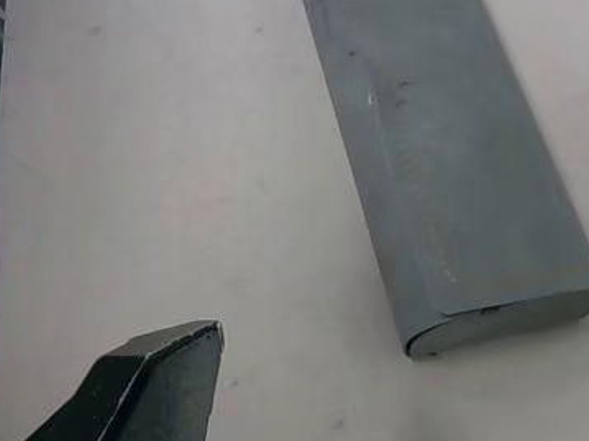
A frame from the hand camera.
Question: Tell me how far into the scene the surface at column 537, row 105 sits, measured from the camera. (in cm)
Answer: 21.2 centimetres

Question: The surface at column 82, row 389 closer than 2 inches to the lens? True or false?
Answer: false

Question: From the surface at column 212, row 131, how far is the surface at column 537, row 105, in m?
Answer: 0.108 metres

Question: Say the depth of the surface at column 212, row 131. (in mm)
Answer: 210 millimetres

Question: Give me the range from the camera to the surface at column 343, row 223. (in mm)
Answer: 192 millimetres

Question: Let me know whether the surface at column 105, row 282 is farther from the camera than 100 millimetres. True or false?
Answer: true

